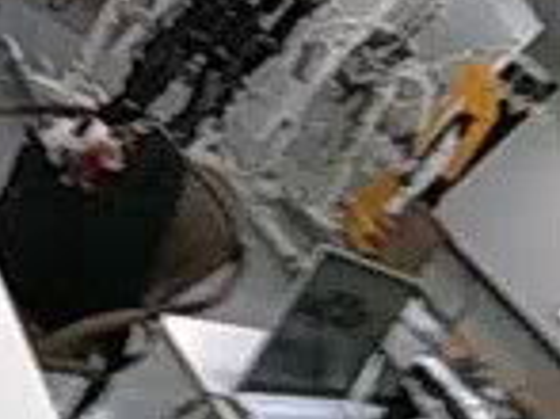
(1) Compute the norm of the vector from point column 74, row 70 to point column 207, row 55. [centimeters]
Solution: roughly 71.7cm
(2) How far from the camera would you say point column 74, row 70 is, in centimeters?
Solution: It's about 367.6cm away.
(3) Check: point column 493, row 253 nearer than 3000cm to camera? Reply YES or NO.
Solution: YES
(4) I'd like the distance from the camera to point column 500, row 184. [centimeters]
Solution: Close to 1108.1cm.
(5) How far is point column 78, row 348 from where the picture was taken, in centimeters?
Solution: 142.8cm.
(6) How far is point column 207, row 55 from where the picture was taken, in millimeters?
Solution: The depth is 3360mm.
